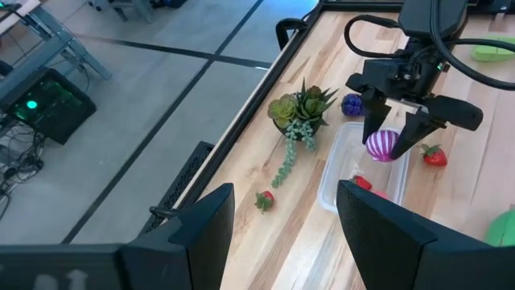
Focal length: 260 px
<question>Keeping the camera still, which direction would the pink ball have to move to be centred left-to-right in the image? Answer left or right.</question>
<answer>Left</answer>
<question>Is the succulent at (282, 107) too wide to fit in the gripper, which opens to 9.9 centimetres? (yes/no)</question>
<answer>No</answer>
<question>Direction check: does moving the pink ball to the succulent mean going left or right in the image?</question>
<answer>Left</answer>
